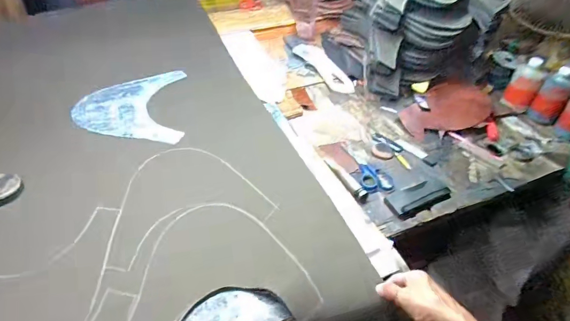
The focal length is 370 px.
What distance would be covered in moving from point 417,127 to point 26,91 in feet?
3.446

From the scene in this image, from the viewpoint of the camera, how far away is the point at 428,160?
902 mm

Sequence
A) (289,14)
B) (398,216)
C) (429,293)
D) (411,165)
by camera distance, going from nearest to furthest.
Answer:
(429,293), (398,216), (411,165), (289,14)

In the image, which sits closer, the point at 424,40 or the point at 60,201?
the point at 60,201

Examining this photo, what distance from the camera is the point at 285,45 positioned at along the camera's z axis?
1269mm

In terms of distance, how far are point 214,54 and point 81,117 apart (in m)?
0.445

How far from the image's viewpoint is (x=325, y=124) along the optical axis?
99.0 centimetres

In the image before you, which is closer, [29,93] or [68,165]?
[68,165]

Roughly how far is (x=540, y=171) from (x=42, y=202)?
115.8 centimetres

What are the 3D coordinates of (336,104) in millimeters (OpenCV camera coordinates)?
(148, -164, 1089)

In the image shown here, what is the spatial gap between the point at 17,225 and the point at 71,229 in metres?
0.092

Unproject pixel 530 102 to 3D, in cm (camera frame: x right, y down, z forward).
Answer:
(68.3, -16.0, 104.5)

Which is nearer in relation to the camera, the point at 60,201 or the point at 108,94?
the point at 60,201

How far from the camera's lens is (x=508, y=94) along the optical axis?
3.612ft

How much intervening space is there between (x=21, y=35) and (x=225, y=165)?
0.712 m

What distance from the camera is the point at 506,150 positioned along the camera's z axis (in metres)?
0.948

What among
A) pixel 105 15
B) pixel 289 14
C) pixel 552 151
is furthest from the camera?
pixel 289 14

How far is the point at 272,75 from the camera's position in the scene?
1.147 meters

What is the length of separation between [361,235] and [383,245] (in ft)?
0.135

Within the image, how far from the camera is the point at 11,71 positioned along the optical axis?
997 millimetres

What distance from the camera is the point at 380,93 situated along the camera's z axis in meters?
1.096

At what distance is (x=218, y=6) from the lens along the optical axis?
1364mm

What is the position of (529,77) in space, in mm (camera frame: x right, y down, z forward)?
(672, -228, 1030)
